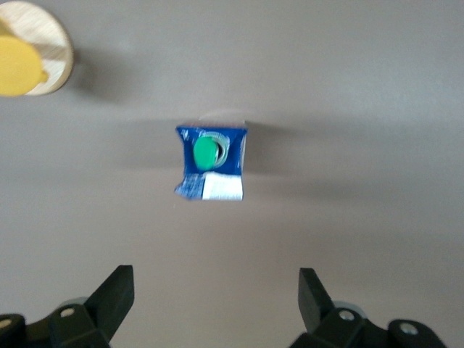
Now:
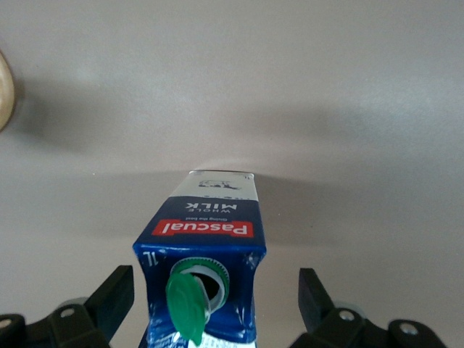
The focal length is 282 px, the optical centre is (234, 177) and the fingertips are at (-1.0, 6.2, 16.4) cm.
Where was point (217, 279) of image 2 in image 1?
[222, 146]
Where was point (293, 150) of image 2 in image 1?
[273, 104]
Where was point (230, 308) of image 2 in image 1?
[228, 162]
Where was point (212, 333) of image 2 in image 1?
[219, 171]
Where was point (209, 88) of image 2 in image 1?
[214, 58]
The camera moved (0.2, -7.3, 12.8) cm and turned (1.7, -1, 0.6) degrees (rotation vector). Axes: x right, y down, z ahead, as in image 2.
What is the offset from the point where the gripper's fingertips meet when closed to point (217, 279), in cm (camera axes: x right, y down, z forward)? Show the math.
Match in image 1: (222, 146)
Lens distortion: small
With the camera's turn undone = (222, 146) rotated by (-1.7, 1, -0.6) degrees = (227, 155)
Parallax in y = 155 - 279 = -124 px
Pixels from centre = 155 - 177 = -22 px
Depth = (focal length × move down - pixels from centre × move ahead) / parallax = (282 × (-7.3) - (-22) × 12.8) / (-124) = (-2058.6 - (-281.6)) / (-124) = -1777 / (-124) = 14.3 cm
Right of the camera = (x - centre x) × depth / focal length = (217 - 234) × 14.3 / 282 = -0.9 cm
Down from the camera = (y - centre y) × depth / focal length = (279 - 177) × 14.3 / 282 = 5.2 cm
From the fingertips = (right, down, depth) - fingertips = (-0.9, 5.2, 14.3) - (-1.0, 6.2, 16.4) = (0.1, -1.0, -2.1) cm
Would closing now pinch that exact spot? maybe
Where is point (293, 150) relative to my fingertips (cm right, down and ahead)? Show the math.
Match in image 1: (273, 104)
Lens distortion: small
With the camera's turn undone = (273, 104) rotated by (-1.7, 1, -0.6) degrees = (277, 112)
Parallax in y = 112 - 150 = -38 px
Pixels from centre = 112 - 177 = -65 px
Depth = (focal length × move down - pixels from centre × move ahead) / parallax = (282 × (-7.3) - (-65) × 12.8) / (-38) = (-2058.6 - (-832)) / (-38) = -1226.6 / (-38) = 32.3 cm
Right of the camera = (x - centre x) × depth / focal length = (293 - 234) × 32.3 / 282 = 6.8 cm
Down from the camera = (y - centre y) × depth / focal length = (150 - 177) × 32.3 / 282 = -3.1 cm
From the fingertips = (right, down, depth) - fingertips = (6.8, -3.1, 32.3) - (-1.0, 6.2, 16.4) = (7.8, -9.3, 15.9) cm
Would closing now pinch that exact spot? no
